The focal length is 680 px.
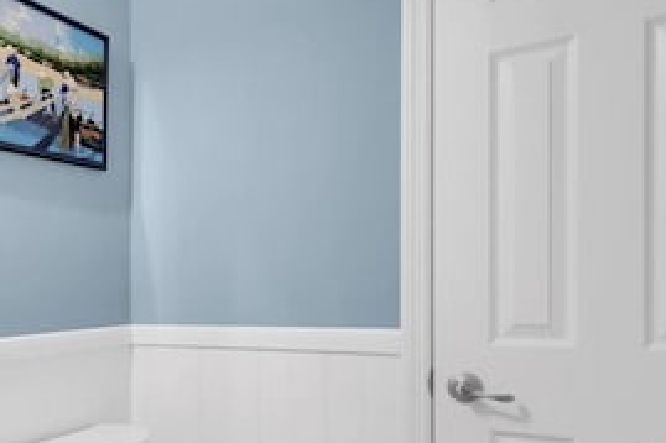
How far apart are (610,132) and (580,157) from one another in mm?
64

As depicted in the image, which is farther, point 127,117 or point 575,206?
point 127,117

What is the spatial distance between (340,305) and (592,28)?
0.75 metres

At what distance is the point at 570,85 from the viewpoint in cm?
155

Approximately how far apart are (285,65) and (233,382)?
816 mm

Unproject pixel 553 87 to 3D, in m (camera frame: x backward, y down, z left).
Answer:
(-1.57, -0.26, -0.41)

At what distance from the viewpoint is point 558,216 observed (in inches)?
60.8

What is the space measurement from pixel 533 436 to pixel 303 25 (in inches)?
42.2

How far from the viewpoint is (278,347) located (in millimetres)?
1711

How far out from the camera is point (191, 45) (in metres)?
1.88

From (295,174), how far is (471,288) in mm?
493

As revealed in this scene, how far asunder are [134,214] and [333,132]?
24.0 inches

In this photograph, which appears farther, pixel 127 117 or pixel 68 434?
pixel 127 117

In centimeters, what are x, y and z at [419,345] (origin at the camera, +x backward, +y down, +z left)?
(-159, 28, -17)

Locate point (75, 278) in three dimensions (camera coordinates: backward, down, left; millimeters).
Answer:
(-1660, 144, 666)

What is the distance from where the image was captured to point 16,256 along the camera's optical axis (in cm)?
146

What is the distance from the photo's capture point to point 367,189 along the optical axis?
66.3 inches

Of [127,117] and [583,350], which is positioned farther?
[127,117]

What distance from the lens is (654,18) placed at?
1.50m

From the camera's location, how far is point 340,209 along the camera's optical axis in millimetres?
1704

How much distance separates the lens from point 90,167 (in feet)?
5.70
